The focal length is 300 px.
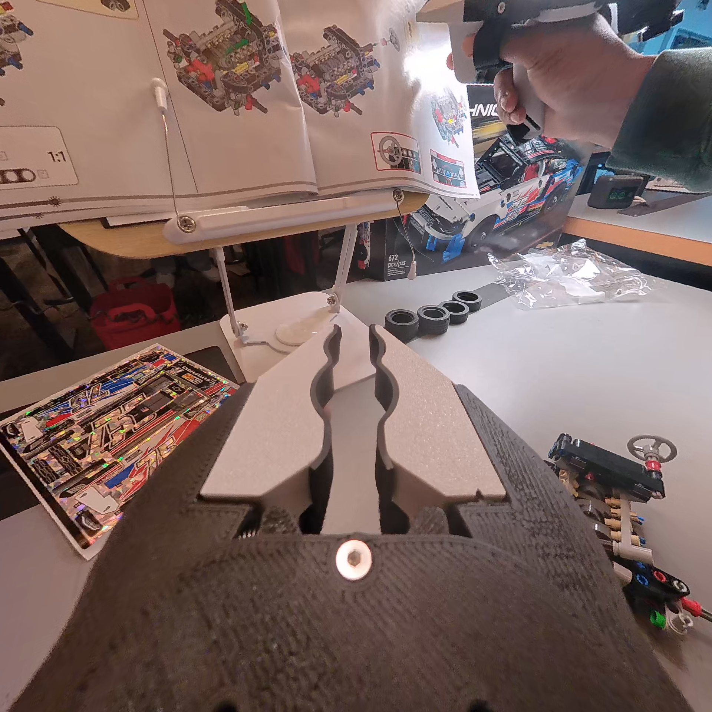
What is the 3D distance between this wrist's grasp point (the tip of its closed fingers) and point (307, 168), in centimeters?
16.8

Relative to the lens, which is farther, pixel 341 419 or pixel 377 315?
pixel 377 315

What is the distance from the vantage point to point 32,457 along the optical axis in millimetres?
252

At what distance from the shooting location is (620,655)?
0.043m

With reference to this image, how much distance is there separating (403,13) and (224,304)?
6.227 feet

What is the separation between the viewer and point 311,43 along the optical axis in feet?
0.784

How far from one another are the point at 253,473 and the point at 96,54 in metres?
0.285

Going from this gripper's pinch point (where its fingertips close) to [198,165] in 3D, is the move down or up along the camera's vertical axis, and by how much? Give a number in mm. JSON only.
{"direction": "up", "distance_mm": 125}

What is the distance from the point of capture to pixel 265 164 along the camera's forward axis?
0.232m

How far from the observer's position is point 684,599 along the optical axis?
0.516ft

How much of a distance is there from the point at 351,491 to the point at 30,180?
292 mm

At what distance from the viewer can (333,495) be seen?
0.223 metres

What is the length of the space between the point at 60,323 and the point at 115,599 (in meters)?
2.477

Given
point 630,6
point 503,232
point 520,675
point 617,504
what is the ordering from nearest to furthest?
point 520,675
point 617,504
point 630,6
point 503,232

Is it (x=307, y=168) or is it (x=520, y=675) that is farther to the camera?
(x=307, y=168)

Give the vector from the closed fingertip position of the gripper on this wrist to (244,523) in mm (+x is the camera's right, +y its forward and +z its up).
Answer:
(-22, -93, -48)

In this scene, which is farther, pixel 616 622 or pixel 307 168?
pixel 307 168

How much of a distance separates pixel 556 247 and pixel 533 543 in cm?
72.8

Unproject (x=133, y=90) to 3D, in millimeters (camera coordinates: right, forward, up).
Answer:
(-147, 198, 176)

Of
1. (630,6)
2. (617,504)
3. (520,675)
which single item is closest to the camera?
(520,675)

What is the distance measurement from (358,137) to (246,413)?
27.1 centimetres

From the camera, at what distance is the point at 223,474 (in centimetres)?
6.8

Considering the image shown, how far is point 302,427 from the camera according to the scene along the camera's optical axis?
0.262 ft

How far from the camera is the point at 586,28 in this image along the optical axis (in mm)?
224

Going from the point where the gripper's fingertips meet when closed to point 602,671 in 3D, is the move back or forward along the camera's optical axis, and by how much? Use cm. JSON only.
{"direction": "back", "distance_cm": 11.3}

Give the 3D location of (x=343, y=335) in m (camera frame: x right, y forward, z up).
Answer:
(-0.016, 0.388, 0.027)

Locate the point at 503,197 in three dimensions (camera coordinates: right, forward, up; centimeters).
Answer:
(24.9, 50.5, 26.7)
